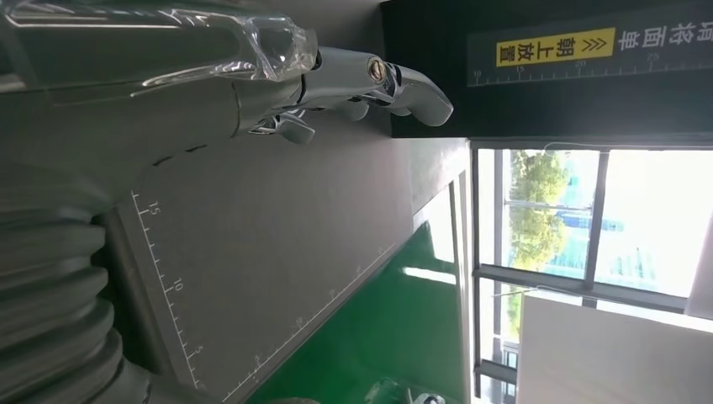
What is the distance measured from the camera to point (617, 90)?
10.12 inches

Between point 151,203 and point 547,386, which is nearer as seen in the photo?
point 151,203

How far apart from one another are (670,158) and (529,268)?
0.631m

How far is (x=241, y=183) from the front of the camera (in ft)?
0.723

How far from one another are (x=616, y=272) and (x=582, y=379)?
45.5 cm

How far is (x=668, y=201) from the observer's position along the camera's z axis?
1.236m

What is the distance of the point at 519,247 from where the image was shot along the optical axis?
1547 mm

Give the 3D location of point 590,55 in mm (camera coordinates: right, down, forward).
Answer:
(168, -108, 258)

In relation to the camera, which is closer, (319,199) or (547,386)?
(319,199)

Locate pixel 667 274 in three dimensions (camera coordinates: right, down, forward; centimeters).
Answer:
(112.2, 25.2, 129.7)

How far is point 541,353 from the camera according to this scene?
1495 millimetres

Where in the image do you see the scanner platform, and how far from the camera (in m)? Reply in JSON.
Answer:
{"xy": [253, 253], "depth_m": 0.231}

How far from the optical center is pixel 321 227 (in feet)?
0.962

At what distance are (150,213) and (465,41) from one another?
10.53 inches

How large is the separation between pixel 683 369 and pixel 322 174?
163.8 centimetres

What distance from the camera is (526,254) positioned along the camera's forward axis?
60.46 inches

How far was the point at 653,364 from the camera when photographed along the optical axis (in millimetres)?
1301

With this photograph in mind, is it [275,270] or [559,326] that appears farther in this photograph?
[559,326]
